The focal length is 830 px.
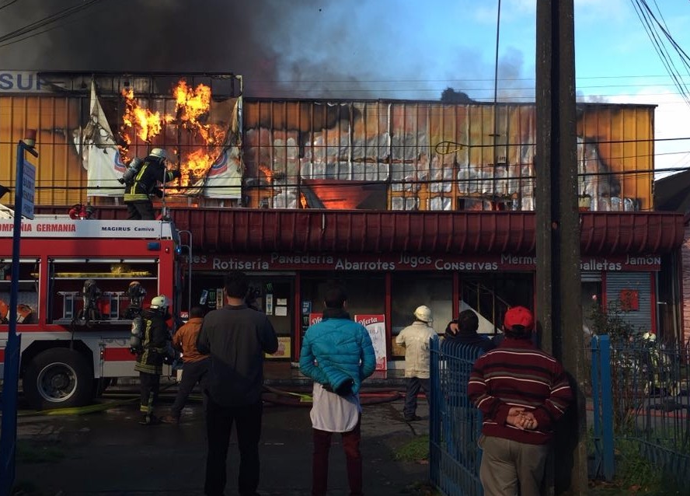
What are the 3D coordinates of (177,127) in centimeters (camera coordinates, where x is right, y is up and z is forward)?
(-436, 312, 2159)

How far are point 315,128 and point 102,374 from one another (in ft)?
36.4

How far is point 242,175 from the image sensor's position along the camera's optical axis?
21.3m

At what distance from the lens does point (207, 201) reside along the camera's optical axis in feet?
69.6

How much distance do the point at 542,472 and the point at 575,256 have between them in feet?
4.71

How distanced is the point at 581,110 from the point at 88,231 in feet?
47.3

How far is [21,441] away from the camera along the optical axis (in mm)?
9419

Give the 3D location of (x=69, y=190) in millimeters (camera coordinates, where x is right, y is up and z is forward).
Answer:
(-7011, 1474, 21144)

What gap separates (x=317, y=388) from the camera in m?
6.16

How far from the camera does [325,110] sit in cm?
2170

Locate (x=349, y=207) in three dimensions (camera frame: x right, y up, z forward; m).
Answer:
(0.11, 1.03, 21.41)

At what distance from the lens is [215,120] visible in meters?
21.6

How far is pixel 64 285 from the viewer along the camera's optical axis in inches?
490

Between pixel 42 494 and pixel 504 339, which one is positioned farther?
pixel 42 494

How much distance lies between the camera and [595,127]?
2193 cm

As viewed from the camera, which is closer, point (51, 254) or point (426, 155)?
point (51, 254)

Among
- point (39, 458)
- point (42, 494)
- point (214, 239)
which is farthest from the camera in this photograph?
point (214, 239)

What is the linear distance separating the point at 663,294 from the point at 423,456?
602 inches

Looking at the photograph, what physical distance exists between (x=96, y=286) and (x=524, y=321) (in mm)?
8916

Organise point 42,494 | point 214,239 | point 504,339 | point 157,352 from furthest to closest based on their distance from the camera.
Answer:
point 214,239
point 157,352
point 42,494
point 504,339

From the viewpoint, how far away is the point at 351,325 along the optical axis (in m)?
6.15

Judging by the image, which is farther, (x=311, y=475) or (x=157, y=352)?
(x=157, y=352)

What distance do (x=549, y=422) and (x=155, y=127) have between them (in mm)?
18455
